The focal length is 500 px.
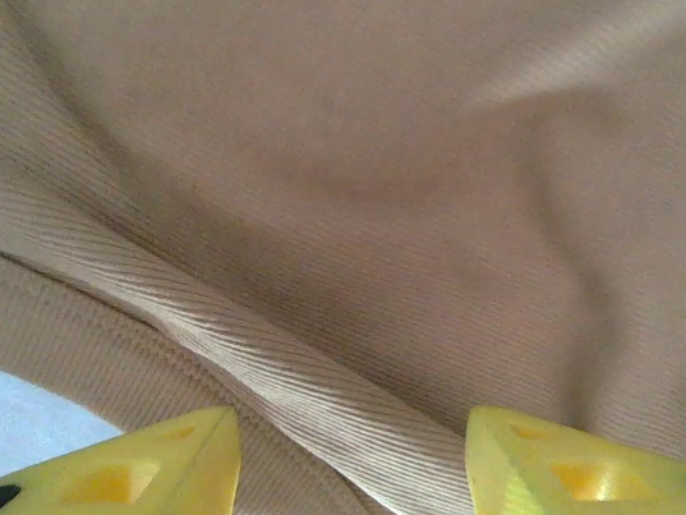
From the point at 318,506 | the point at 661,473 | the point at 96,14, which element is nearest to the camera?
the point at 661,473

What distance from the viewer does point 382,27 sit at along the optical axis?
0.350 feet

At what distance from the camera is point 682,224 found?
121 millimetres

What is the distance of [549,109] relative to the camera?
0.112 metres

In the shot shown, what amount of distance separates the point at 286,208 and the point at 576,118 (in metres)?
0.070

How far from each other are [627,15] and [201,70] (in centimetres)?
9.4

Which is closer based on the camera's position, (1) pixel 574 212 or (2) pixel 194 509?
(2) pixel 194 509

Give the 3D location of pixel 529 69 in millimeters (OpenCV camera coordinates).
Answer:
(42, -42, 110)

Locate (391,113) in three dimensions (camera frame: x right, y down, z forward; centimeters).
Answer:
(1.1, -3.3, 11.2)

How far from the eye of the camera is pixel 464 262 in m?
0.123

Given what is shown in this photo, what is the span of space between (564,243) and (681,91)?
43mm

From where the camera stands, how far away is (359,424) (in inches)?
4.56

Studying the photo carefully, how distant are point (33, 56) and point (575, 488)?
13.1 cm

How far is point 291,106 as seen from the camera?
111mm

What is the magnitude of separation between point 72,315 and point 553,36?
0.424ft

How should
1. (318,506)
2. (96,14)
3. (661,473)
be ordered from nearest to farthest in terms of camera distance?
(661,473), (96,14), (318,506)

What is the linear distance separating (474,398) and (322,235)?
6.0cm

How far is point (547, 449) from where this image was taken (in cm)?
7.2

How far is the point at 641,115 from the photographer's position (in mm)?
113

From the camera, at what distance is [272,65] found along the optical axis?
10.8 cm

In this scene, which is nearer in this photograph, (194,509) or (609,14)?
(194,509)

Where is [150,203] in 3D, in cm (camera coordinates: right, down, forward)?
(-4.5, -1.2, 11.6)

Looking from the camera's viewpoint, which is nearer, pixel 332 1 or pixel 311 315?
pixel 332 1
